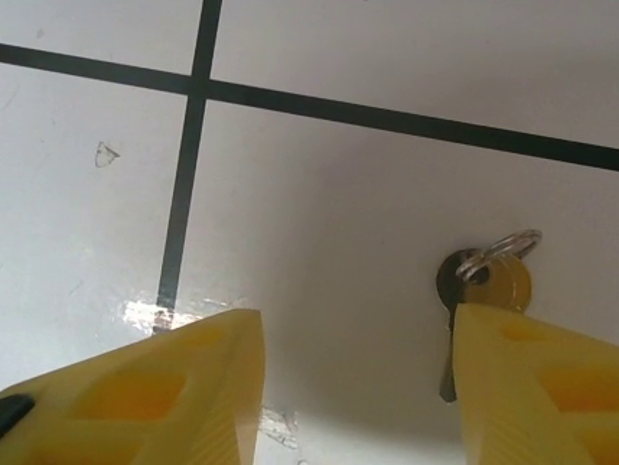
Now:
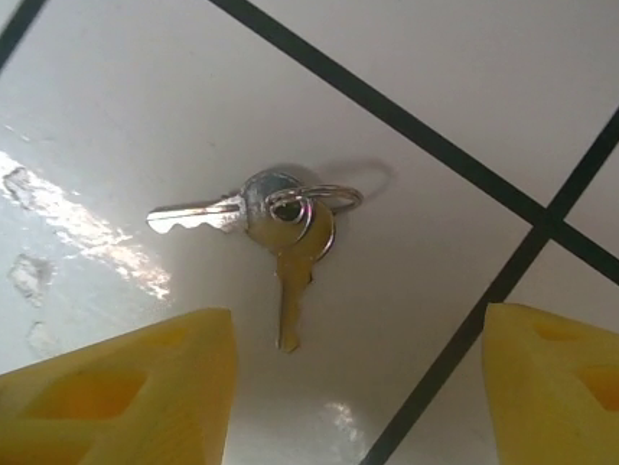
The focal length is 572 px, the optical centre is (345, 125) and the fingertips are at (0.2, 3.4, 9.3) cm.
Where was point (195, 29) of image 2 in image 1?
[325, 149]
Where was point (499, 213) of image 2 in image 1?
out of view
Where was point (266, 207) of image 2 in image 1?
[461, 281]
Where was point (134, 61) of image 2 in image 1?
[286, 199]
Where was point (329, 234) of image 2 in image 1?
[528, 279]
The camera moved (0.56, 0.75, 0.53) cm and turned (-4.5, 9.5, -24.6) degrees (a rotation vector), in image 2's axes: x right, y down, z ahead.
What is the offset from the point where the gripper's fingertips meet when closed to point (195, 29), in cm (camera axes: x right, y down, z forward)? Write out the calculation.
In image 1: (325, 149)
Lens distortion: small
Without the rotation = (325, 149) rotated by (4.5, -9.5, 24.6) degrees = (233, 74)
Disparity in y = 74 - 29 = 45 px
Pixels from centre = 74 - 125 = -51 px
Depth = (focal length × move down - pixels from centre × move ahead) / disparity = (572 × 0.75 - (-51) × 0.53) / 45 = (429 - (-27.03)) / 45 = 456.03 / 45 = 10.1 cm
Right of the camera = (x - centre x) × depth / focal length = (195 - 345) × 10.1 / 572 = -2.6 cm
Down from the camera = (y - centre y) × depth / focal length = (29 - 125) × 10.1 / 572 = -1.7 cm
Offset = (right, down, depth) - fingertips = (-2.6, -1.7, 10.1) - (0.2, 3.4, 9.3) = (-2.8, -5.1, 0.8) cm
Between the fingers? no
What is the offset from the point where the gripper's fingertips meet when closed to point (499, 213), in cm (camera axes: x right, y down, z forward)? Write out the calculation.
In image 1: out of view, so can't triangulate
Estimated depth ≈ 10.4 cm
Right of the camera = (x - centre x) × depth / focal length = (499 - 345) × 10.4 / 572 = 2.8 cm
Down from the camera = (y - centre y) × depth / focal length = (213 - 125) × 10.4 / 572 = 1.6 cm
Offset = (right, down, depth) - fingertips = (2.8, 1.6, 10.4) - (0.2, 3.4, 9.3) = (2.6, -1.8, 1.1) cm
Between the fingers? no
